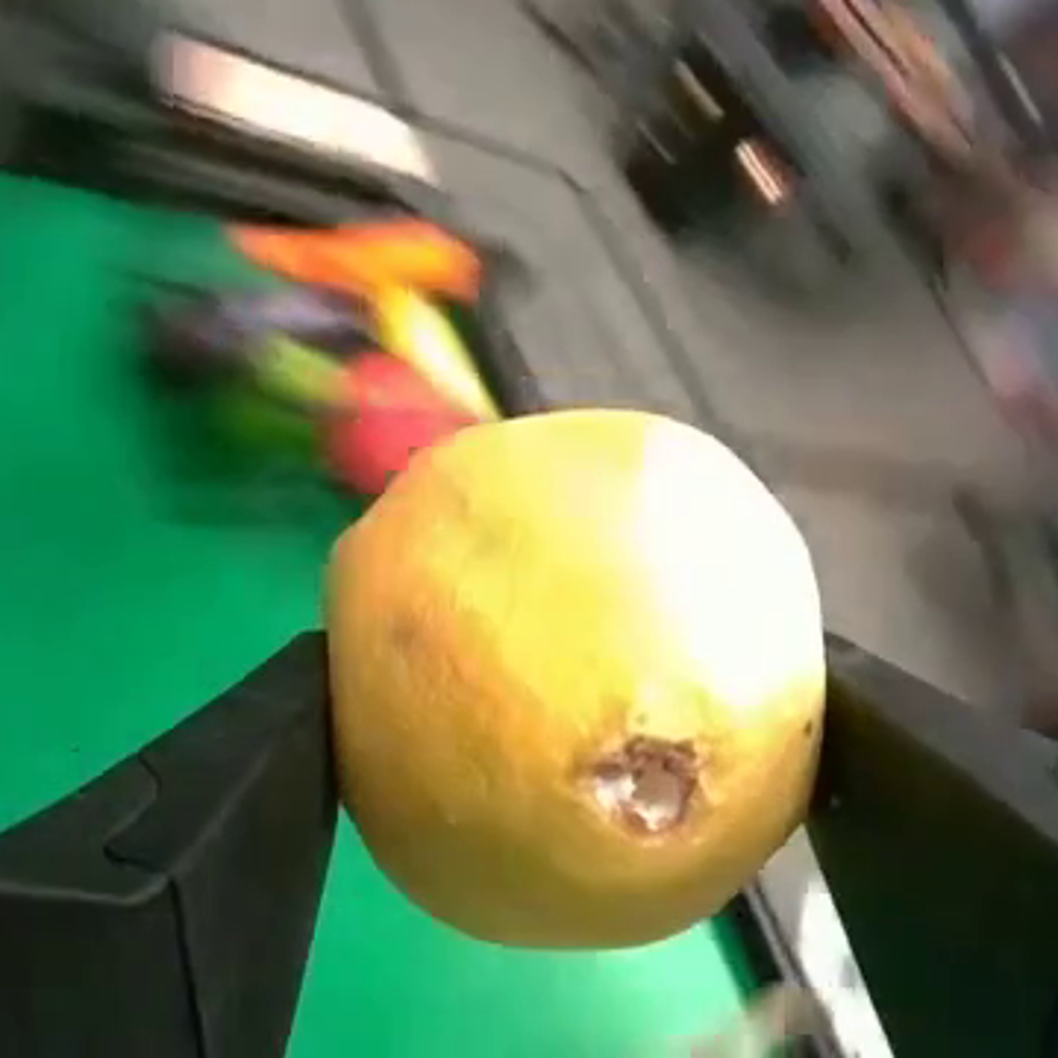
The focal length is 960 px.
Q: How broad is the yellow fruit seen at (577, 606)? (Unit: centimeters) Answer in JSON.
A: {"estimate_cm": 4.6}
